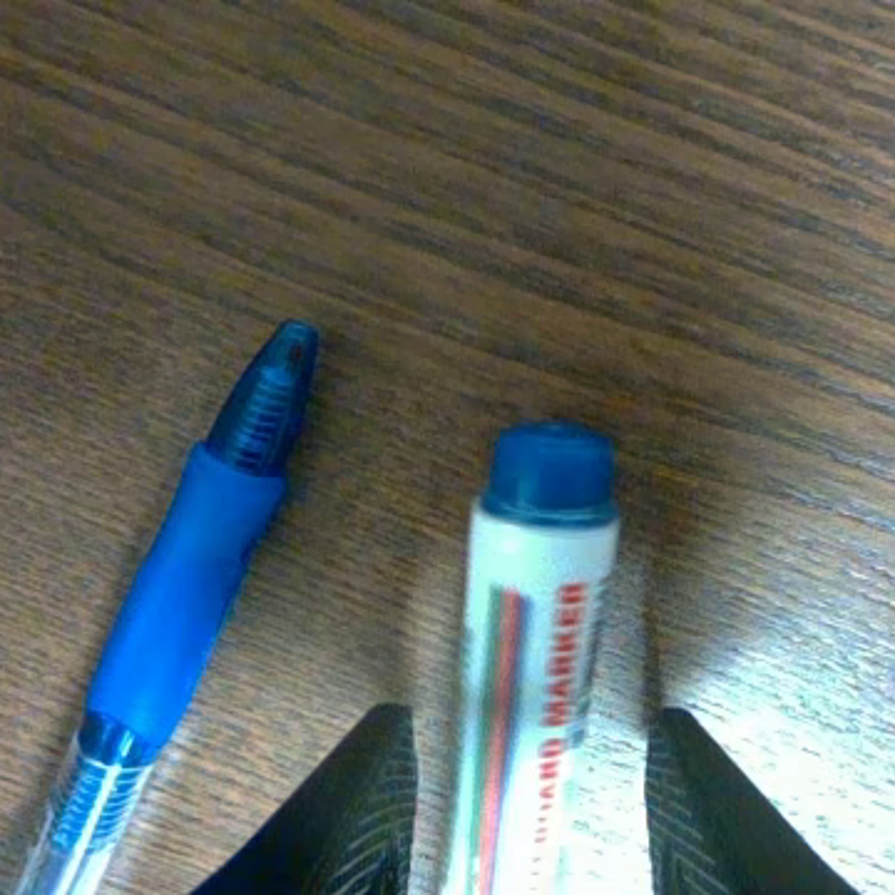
[request] How far into the scene is the blue cap seen at (548, 488), counting from the camera in centimetres? Digits only.
[reply] 8.5
[request] How wide is the blue cap seen at (548, 488) where the fingers would close on it in centimetres? Digits only.
[reply] 1.3
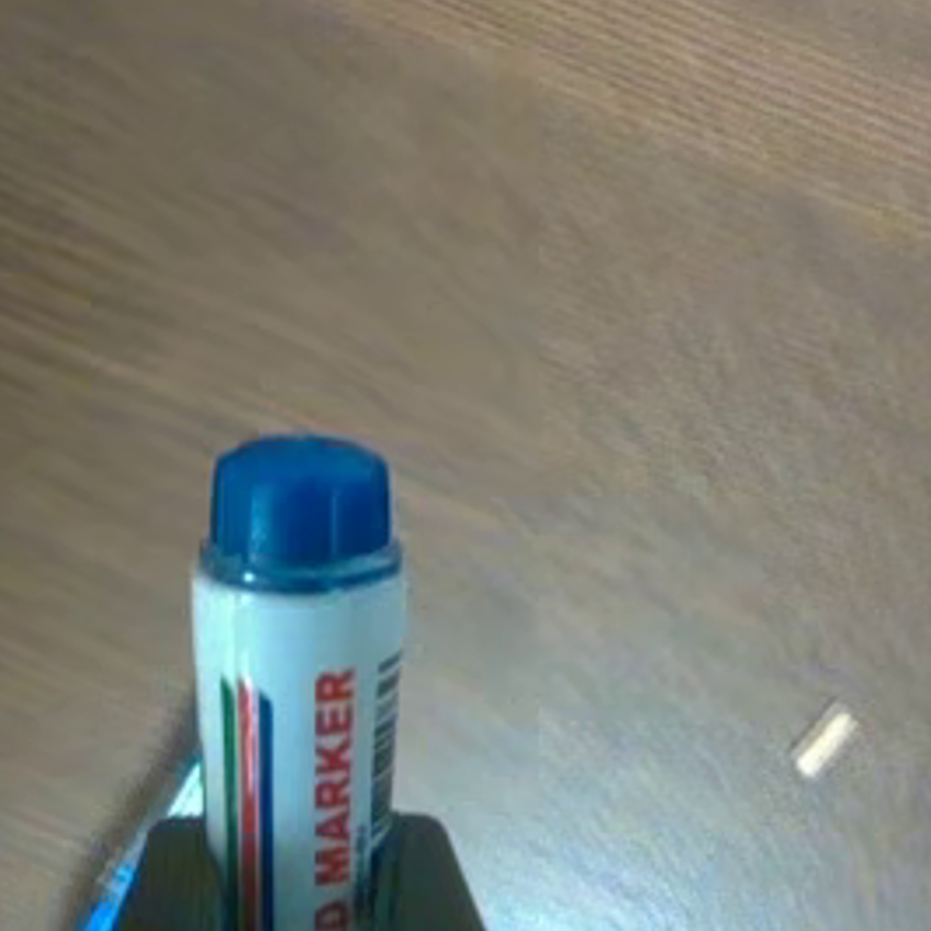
[request] How far into the scene is the blue cap seen at (302, 488), counting from the camera in centimetres? Digits only.
[reply] 7.6
